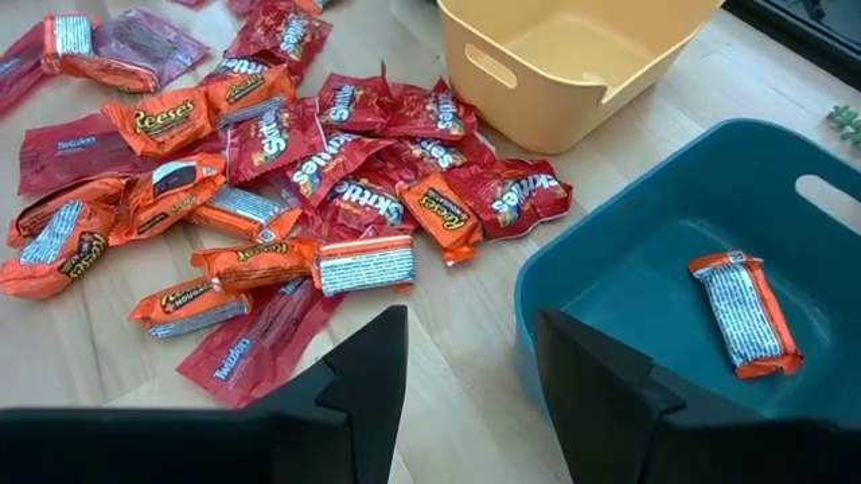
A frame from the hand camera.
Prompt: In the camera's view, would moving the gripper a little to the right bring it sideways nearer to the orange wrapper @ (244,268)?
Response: No.

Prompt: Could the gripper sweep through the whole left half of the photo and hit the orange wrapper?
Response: Yes.

